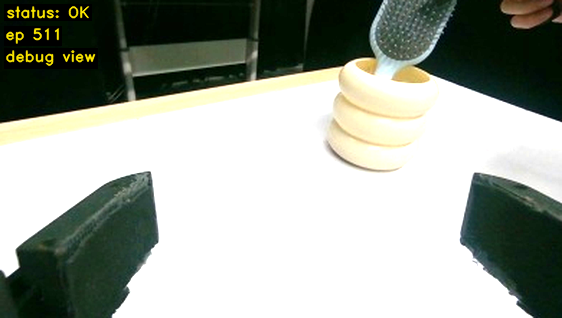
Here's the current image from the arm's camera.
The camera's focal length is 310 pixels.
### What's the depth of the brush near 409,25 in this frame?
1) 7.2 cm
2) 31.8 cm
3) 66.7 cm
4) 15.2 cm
2)

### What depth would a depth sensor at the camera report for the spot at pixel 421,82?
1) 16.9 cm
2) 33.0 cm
2)

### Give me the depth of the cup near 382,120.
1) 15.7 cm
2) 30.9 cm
2)

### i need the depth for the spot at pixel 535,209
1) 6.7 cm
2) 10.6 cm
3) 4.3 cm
1)

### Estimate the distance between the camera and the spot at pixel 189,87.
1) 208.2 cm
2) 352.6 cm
1)

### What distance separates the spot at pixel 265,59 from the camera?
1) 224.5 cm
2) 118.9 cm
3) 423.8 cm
1)

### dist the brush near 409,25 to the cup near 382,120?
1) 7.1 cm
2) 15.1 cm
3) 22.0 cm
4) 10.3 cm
4)

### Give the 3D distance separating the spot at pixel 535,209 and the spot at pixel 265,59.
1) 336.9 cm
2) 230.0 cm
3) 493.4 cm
2)

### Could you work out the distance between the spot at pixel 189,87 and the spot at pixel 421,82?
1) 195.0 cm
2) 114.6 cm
1)

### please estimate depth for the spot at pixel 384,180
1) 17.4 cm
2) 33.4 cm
2)

